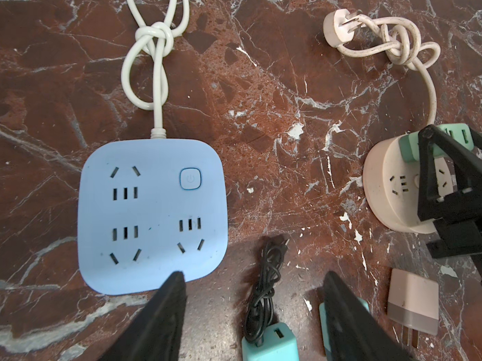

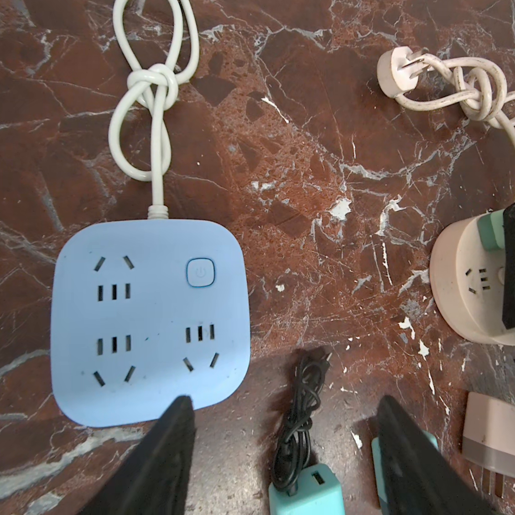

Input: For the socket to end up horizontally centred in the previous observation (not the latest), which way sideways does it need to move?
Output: right
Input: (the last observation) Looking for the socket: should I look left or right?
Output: left
